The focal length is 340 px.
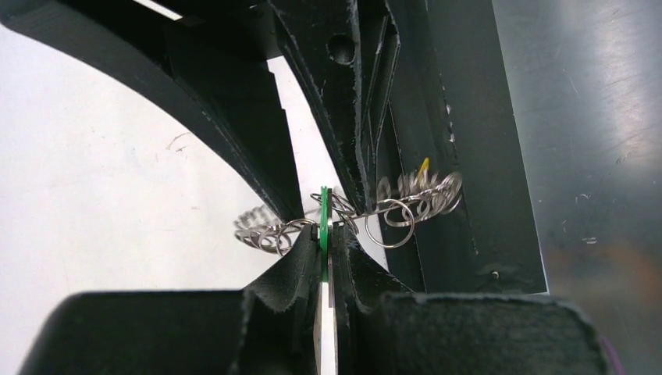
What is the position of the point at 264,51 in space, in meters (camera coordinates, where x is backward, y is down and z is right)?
(-0.145, -0.060, -0.031)

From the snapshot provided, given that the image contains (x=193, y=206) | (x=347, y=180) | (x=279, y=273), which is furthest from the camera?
(x=193, y=206)

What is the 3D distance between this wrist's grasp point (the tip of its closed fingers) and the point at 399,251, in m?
0.261

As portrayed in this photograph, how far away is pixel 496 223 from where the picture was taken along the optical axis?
1.217 ft

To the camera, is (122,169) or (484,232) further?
(122,169)

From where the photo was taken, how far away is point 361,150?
127 mm

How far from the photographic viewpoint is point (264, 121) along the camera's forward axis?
0.148 meters

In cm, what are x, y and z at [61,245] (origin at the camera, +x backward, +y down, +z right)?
(-47.0, 7.7, -38.6)

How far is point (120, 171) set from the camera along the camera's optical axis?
451 millimetres

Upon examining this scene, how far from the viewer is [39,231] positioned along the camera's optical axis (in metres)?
0.476

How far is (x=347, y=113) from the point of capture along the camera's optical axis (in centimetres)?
11.1

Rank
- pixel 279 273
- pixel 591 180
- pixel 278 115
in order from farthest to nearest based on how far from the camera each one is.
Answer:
1. pixel 591 180
2. pixel 278 115
3. pixel 279 273

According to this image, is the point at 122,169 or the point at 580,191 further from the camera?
the point at 122,169

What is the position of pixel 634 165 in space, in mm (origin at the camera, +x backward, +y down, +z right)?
(-348, -27, 311)

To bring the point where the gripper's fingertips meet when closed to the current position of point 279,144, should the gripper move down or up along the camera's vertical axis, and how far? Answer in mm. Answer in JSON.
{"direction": "up", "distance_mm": 40}

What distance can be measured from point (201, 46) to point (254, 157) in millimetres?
43

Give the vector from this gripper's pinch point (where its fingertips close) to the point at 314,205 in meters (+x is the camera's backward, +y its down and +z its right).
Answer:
(-0.259, -0.001, -0.024)

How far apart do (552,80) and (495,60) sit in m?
0.063

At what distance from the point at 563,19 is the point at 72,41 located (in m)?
0.435

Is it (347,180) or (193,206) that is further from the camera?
(193,206)

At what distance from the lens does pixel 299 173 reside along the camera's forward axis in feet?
1.343

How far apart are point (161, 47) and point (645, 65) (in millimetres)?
451

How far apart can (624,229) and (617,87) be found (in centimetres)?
14.9

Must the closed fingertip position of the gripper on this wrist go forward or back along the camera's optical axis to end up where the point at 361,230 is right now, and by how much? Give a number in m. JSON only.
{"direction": "forward", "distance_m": 0.250}

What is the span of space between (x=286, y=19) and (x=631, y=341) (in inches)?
18.27

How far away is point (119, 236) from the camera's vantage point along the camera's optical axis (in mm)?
454

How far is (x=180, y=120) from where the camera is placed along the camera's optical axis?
0.120 meters
